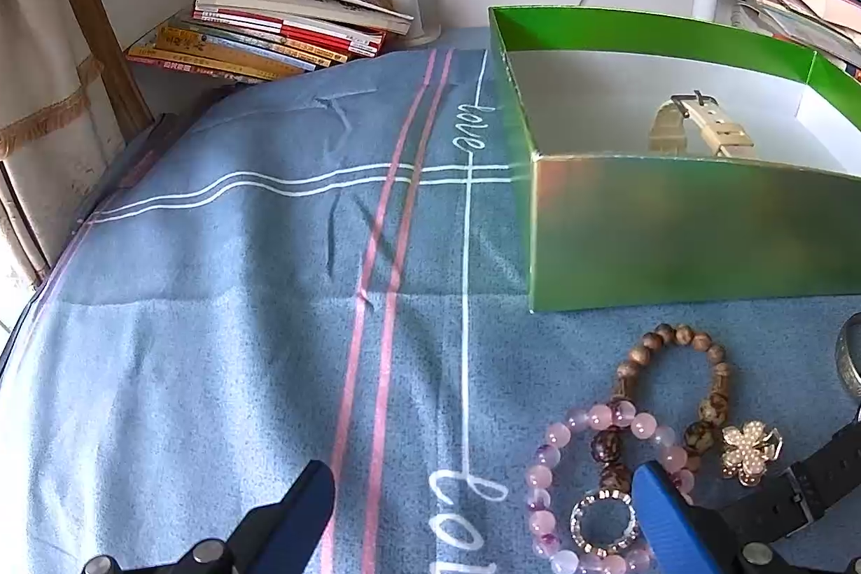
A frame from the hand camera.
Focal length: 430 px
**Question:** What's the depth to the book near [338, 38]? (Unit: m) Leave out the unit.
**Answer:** 0.324

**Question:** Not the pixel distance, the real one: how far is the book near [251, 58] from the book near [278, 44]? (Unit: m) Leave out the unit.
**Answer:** 0.036

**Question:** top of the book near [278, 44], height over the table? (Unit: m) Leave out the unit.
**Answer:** 0.093

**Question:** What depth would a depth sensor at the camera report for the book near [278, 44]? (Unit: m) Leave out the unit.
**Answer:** 0.314

